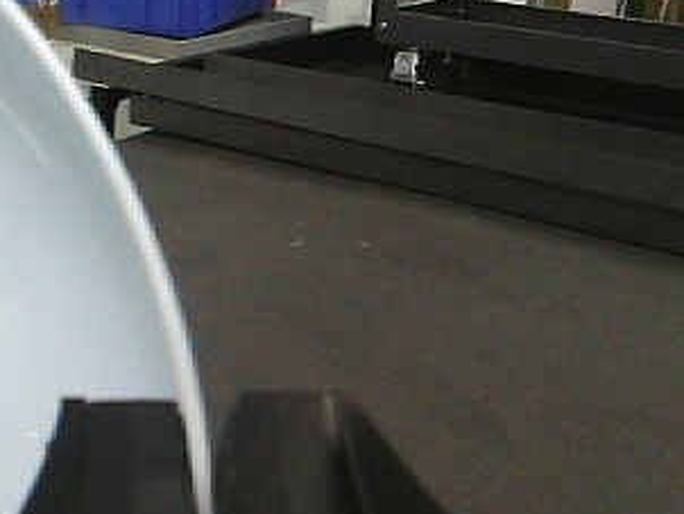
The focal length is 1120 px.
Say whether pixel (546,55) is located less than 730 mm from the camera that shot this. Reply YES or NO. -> NO
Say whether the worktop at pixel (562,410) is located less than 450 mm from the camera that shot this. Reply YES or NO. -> NO
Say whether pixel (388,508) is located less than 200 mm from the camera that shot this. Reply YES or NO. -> YES
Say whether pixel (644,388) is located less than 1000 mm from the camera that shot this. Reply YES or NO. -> YES
